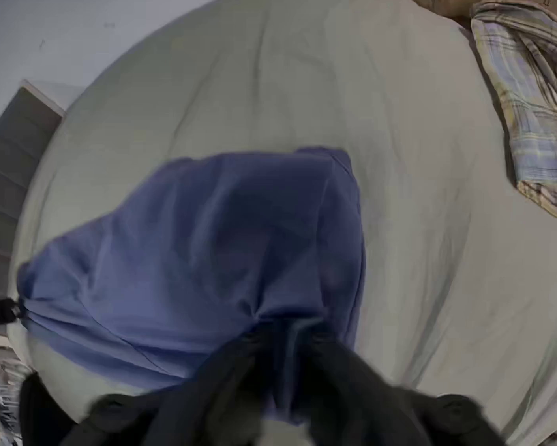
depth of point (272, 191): 14.2 centimeters.
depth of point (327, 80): 19.4 centimeters.
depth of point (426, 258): 12.3 centimeters.
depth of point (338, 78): 19.2 centimeters.
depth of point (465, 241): 11.7 centimeters.
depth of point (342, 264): 12.5 centimeters.
